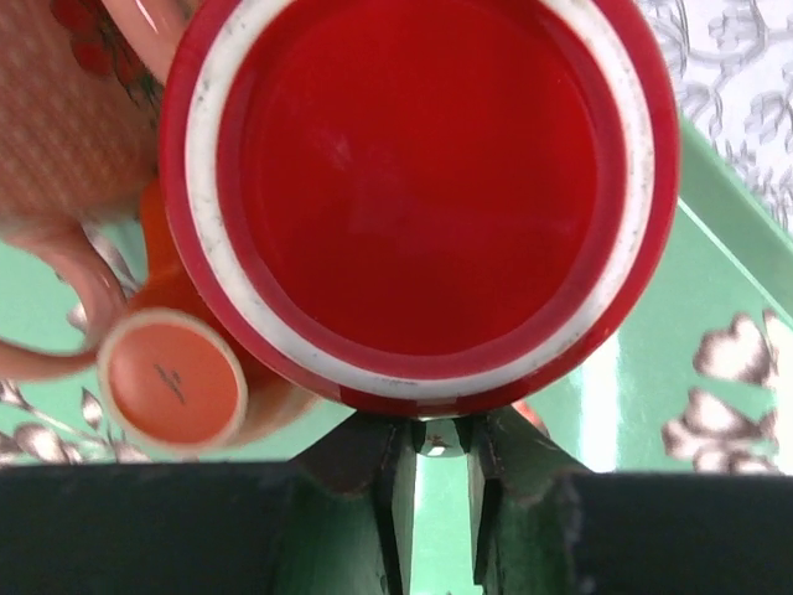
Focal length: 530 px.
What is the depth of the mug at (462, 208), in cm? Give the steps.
Actual size ≈ 8.2 cm
Opposite edges: (167, 208), (673, 208)
Size in pixels = 673 − 167 = 506 px
Distance = focal length × actual size / size in pixels = 530 × 8.2 / 506 = 8.6 cm
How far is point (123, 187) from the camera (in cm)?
14.5
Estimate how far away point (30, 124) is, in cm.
11.3
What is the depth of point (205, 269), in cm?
8.8
